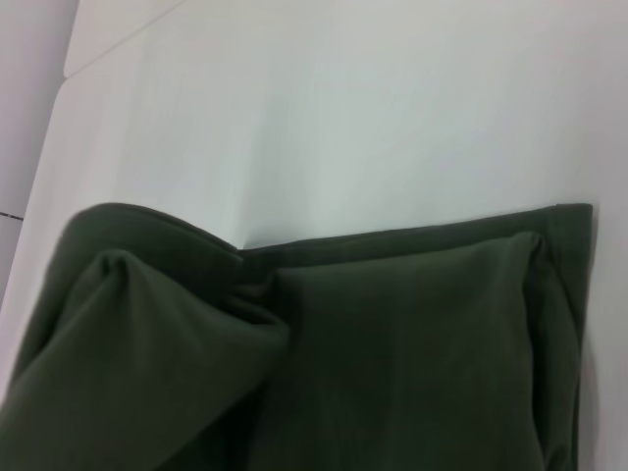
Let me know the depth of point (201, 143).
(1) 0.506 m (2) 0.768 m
(1)
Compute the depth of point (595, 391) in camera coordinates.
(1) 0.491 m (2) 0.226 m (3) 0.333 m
(2)
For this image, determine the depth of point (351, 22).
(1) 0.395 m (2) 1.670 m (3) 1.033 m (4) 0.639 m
(1)
